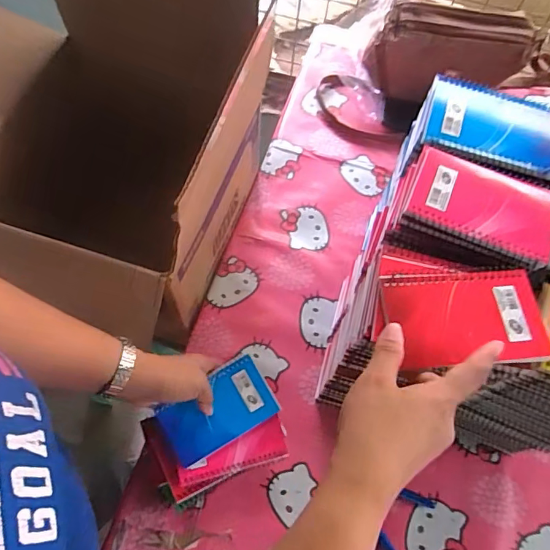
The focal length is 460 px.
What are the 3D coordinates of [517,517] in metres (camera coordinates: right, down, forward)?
(0.302, 0.302, 0.562)

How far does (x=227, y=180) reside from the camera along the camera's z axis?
0.607 meters

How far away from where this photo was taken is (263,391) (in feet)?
1.853

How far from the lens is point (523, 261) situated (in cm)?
41.4

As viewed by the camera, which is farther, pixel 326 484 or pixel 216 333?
pixel 216 333

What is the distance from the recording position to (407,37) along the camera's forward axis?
2.480ft

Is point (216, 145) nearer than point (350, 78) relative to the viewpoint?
Yes

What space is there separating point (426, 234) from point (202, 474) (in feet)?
1.197

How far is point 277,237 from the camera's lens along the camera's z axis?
2.385 ft

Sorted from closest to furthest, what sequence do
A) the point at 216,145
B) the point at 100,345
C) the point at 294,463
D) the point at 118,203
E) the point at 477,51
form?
the point at 100,345, the point at 216,145, the point at 294,463, the point at 118,203, the point at 477,51

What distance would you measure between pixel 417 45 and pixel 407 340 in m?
0.595

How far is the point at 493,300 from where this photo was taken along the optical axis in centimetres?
39.8

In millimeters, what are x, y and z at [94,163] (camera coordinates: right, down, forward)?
(-247, -151, 644)

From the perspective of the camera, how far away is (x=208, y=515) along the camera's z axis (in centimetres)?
55.0

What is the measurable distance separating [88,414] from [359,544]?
1155 millimetres

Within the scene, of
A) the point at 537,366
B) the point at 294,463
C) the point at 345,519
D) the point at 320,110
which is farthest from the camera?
the point at 320,110

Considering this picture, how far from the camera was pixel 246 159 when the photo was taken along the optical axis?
2.212 ft

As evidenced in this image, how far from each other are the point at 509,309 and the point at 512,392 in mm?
112

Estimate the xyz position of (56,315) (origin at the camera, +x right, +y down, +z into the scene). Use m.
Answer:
(-0.206, 0.039, 0.435)

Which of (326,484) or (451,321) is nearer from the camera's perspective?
(326,484)

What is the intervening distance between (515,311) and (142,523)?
0.475m

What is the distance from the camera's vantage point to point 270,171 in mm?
783

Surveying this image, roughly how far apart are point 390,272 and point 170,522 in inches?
15.87
